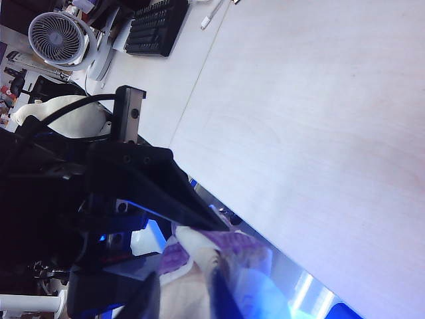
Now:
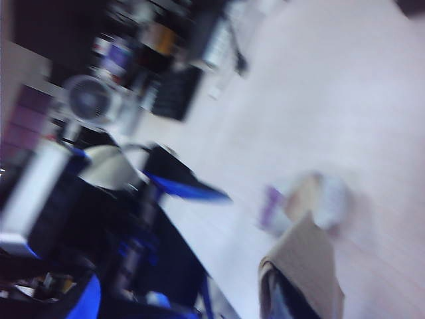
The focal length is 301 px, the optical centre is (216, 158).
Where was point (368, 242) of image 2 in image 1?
[373, 134]
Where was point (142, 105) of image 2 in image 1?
[114, 46]
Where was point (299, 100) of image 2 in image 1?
[301, 18]
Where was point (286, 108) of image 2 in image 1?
[287, 27]
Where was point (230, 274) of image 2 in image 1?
[229, 187]
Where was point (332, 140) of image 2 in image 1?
[337, 51]
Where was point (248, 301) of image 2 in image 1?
[249, 205]
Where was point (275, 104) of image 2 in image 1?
[274, 25]
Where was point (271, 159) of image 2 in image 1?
[271, 79]
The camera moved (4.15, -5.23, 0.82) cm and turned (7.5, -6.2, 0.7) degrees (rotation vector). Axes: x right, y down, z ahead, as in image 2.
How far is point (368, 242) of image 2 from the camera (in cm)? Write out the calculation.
Match in image 1: (373, 134)
Lens distortion: small
Without the rotation = (373, 134) rotated by (-7.5, 6.2, -0.7) degrees = (417, 171)
Shift in y = 171 - 242 = -71 px
Pixels from centre = 171 - 158 = 13 px
Depth = (focal length × move down - pixels from centre × move ahead) / shift = (301 × (-5.23) - 13 × 0.82) / (-71) = (-1574.23 - 10.66) / (-71) = -1584.89 / (-71) = 22.3 cm
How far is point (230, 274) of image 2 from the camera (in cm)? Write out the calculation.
Match in image 1: (229, 187)
Lens distortion: small
Without the rotation = (229, 187) rotated by (-7.5, 6.2, -0.7) degrees = (263, 228)
Shift in y = 228 - 274 = -46 px
Pixels from centre = 228 - 158 = 70 px
Depth = (focal length × move down - pixels from centre × move ahead) / shift = (301 × (-5.23) - 70 × 0.82) / (-46) = (-1574.23 - 57.4) / (-46) = -1631.63 / (-46) = 35.5 cm
